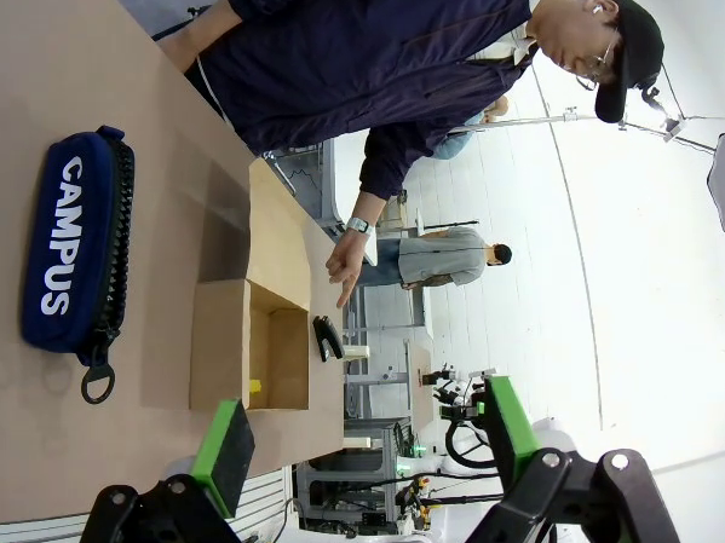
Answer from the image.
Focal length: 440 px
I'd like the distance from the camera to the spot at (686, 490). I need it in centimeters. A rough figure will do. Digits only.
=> 293
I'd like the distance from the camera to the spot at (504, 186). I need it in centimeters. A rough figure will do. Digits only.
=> 440
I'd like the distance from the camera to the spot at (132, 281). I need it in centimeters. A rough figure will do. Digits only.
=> 47
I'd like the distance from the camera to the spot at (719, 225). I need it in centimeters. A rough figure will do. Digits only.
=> 344
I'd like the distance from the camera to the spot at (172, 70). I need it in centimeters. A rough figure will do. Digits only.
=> 56
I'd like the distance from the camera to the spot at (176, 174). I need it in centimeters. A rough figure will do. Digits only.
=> 57
